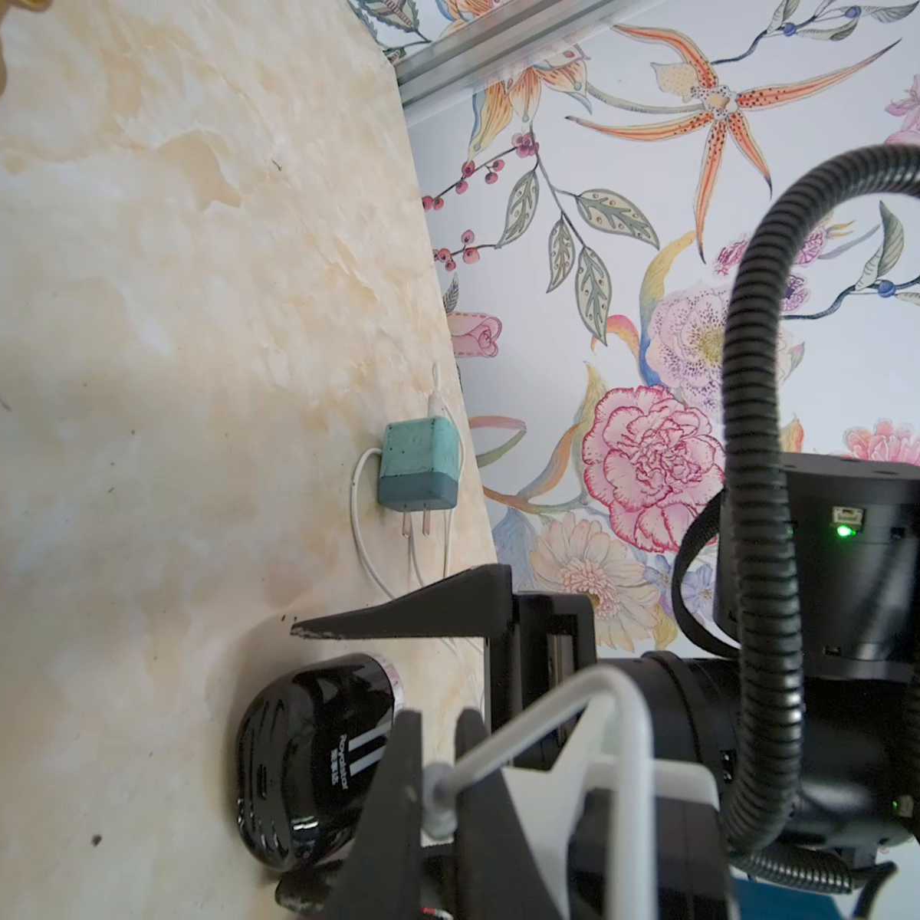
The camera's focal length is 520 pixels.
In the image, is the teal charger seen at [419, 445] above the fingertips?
yes
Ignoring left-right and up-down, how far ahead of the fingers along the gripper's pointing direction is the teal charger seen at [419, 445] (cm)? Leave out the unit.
19.8
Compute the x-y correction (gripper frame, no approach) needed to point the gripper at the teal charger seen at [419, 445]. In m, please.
left 0.012, then down 0.042
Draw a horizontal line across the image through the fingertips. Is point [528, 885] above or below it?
below
